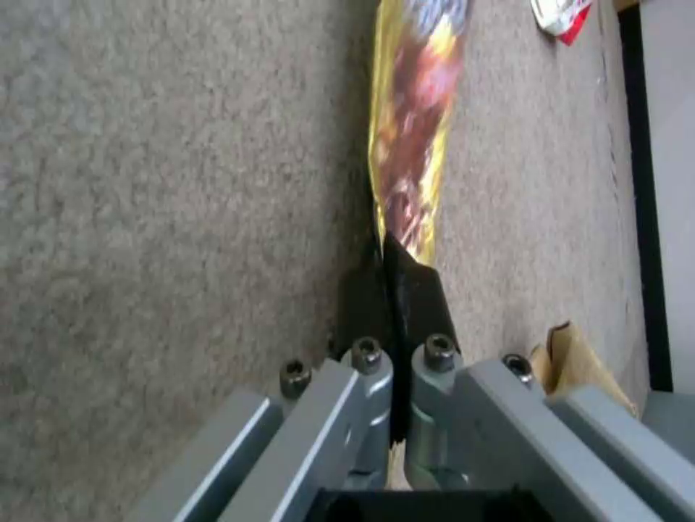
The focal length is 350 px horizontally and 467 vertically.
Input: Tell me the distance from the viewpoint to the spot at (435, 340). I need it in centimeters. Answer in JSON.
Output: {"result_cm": 9.8}
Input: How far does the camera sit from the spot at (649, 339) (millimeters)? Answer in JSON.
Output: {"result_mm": 1000}
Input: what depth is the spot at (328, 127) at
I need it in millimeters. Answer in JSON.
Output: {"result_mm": 149}
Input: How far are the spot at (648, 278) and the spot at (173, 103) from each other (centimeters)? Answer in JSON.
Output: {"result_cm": 127.8}
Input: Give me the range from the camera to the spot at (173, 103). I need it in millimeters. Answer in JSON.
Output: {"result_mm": 103}
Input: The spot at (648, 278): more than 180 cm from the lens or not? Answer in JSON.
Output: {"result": false}
